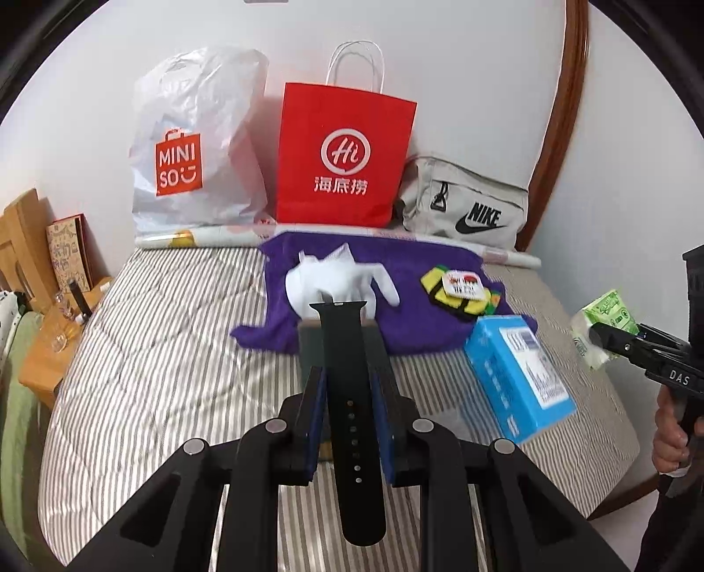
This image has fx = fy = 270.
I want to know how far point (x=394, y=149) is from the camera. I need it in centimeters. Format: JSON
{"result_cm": 42.2}
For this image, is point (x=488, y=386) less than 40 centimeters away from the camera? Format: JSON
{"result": true}
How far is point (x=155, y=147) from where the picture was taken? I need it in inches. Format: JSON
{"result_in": 11.3}
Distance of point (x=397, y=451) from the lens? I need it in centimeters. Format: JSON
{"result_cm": 6.8}
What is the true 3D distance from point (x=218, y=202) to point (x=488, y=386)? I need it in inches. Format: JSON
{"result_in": 18.4}
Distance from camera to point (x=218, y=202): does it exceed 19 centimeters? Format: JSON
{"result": true}
